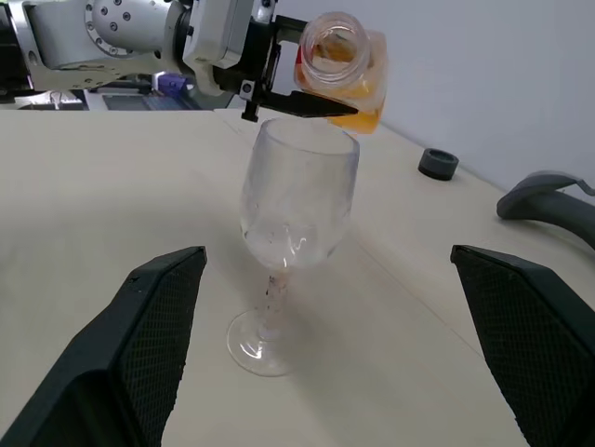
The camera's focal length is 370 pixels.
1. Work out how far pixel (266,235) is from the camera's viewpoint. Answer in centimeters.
21.0 cm
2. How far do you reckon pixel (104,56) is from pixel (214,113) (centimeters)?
48.4 cm
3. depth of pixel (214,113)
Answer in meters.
0.720 m
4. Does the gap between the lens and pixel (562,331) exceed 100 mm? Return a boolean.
false
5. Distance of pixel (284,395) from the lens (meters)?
0.253 m
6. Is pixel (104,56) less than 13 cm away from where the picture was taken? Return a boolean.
false
